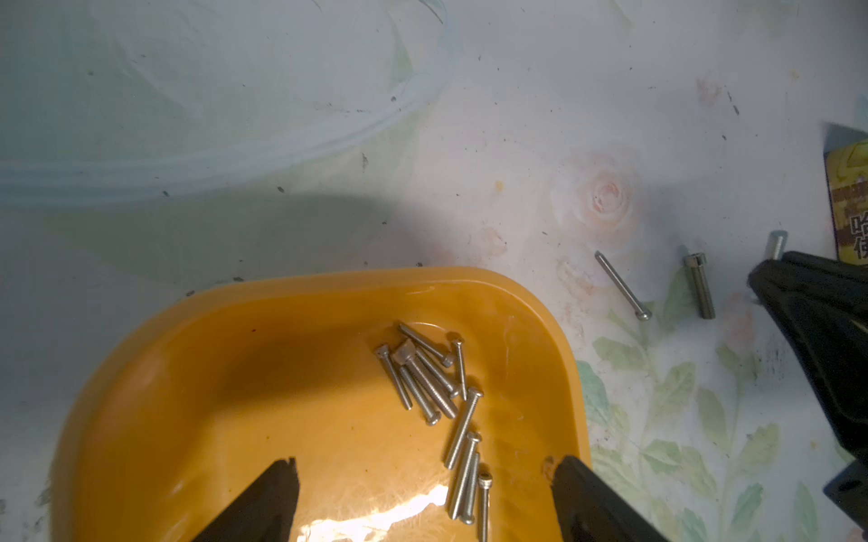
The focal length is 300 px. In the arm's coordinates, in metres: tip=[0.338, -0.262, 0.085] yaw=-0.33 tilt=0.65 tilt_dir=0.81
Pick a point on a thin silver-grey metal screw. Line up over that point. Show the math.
Thin silver-grey metal screw: pixel (640, 309)
Where the gripper would land: (385, 407)
Error right in the picture ≈ 0.180 m
Error up in the picture ≈ 0.050 m
Picture right, in the arm's axes = (cos(yaw), sin(yaw)) = (cos(-0.33), sin(-0.33)) = (0.946, -0.324)
Picture up, in the arm's axes = (-sin(yaw), cos(yaw)) = (0.324, 0.946)
Move = error right × picture right + error up × picture up = 0.180 × (0.946, -0.324) + 0.050 × (0.324, 0.946) = (0.186, -0.011) m
Goal = tip + move = (0.338, -0.262) + (0.186, -0.011) = (0.524, -0.273) m
Length of the move = √(0.186² + (-0.011)²) = 0.186 m
Lined up before the move (within 0.02 m)? 0.186 ≥ 0.02, so no
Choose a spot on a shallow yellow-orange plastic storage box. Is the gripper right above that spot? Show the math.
Shallow yellow-orange plastic storage box: pixel (248, 379)
Where the gripper would land: (385, 407)
Error right in the picture ≈ -0.064 m
Error up in the picture ≈ 0.017 m
Picture right, in the arm's axes = (cos(yaw), sin(yaw)) = (cos(-0.33), sin(-0.33)) = (0.946, -0.324)
Picture up, in the arm's axes = (-sin(yaw), cos(yaw)) = (0.324, 0.946)
Move = error right × picture right + error up × picture up = -0.064 × (0.946, -0.324) + 0.017 × (0.324, 0.946) = (-0.055, 0.037) m
Goal = tip + move = (0.338, -0.262) + (-0.055, 0.037) = (0.283, -0.225) m
Length of the move = √((-0.055)² + 0.037²) = 0.066 m
Lined up (within 0.02 m)? 0.066 ≥ 0.02, so no
